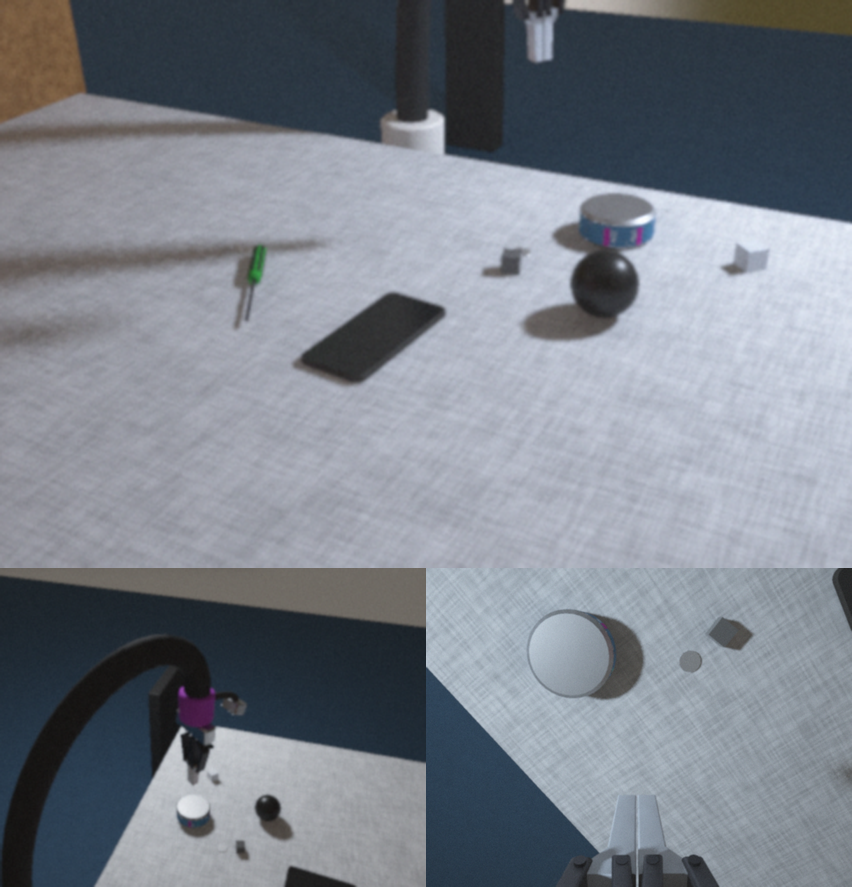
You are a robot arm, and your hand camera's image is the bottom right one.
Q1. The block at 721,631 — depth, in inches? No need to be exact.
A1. 12 in

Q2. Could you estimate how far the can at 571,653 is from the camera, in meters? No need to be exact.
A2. 0.30 m

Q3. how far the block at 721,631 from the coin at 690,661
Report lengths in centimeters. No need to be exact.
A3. 4 cm

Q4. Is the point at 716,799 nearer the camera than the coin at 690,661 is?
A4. no

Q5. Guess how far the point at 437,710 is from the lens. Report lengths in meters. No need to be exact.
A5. 1.22 m

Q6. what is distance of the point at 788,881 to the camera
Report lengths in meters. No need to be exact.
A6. 0.42 m

